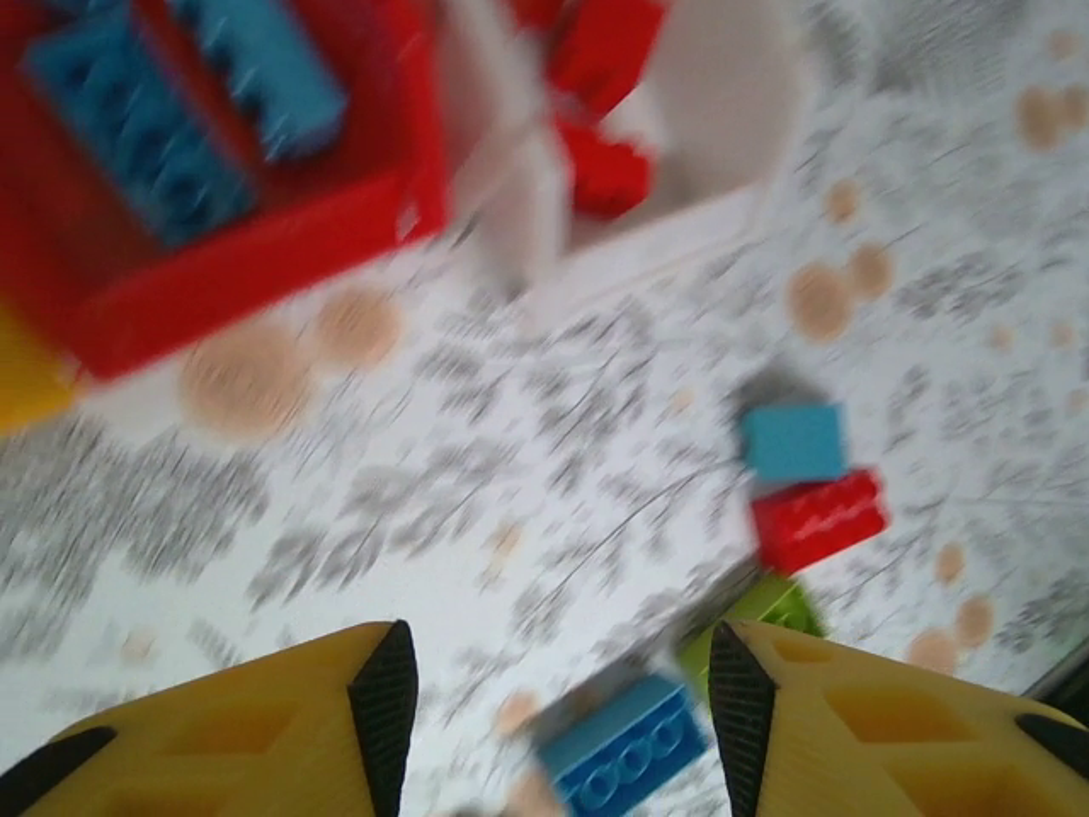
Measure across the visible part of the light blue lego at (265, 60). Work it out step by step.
True size: about 2.9 cm
Edges: (226, 86), (305, 35)
Apparent size = sqrt((305 - 226)^2 + (86 - 35)^2) = 94 px
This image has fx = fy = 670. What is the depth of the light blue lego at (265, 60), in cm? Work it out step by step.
Distance = focal length * true size / apparent size = 670 * 2.9 / 94 = 20.7 cm
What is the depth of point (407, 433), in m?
0.247
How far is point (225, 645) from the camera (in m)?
0.221
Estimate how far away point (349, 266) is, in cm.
21.2
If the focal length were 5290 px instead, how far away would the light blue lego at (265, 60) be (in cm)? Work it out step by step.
Distance = focal length * true size / apparent size = 5290 * 2.9 / 94 = 163.2 cm
